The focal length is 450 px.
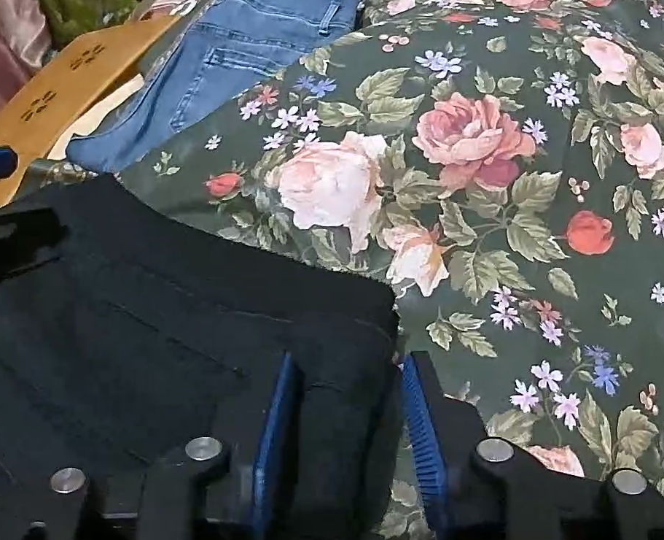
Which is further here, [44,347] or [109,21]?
[109,21]

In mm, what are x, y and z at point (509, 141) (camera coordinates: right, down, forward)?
(90, -65, 211)

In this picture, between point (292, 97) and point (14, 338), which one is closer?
point (14, 338)

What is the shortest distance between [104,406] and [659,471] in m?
0.217

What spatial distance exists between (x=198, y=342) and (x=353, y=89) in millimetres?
162

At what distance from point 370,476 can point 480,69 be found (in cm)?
21.2

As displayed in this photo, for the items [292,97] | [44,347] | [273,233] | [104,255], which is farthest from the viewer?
[292,97]

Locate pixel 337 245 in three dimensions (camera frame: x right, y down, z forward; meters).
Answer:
(0.003, -0.011, 0.203)

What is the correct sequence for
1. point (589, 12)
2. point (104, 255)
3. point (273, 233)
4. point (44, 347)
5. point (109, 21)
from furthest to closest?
point (109, 21) > point (589, 12) > point (273, 233) > point (104, 255) > point (44, 347)

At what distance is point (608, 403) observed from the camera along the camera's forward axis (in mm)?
147

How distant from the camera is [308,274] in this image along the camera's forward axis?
0.155 meters

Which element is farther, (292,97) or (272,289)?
(292,97)

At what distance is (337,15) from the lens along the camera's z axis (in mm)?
429

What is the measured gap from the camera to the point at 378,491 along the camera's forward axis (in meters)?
0.121

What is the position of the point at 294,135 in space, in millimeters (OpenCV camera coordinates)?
(-19, -69, 226)

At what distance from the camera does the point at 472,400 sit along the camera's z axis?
0.475 ft

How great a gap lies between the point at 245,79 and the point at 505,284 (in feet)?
1.134

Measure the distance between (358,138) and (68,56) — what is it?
799mm

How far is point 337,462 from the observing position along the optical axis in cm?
10.9

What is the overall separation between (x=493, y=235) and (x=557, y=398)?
8.7 centimetres

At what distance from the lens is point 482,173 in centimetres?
20.8

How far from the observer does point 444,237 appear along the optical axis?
207 mm

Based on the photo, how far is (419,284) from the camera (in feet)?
0.638
